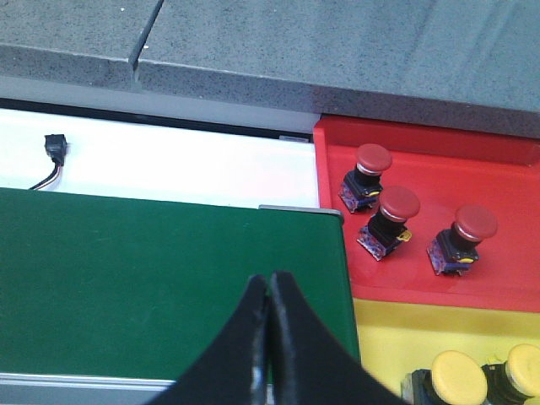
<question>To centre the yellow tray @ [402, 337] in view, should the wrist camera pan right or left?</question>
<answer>Right</answer>
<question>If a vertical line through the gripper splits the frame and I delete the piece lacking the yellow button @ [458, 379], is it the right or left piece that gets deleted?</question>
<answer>Left</answer>
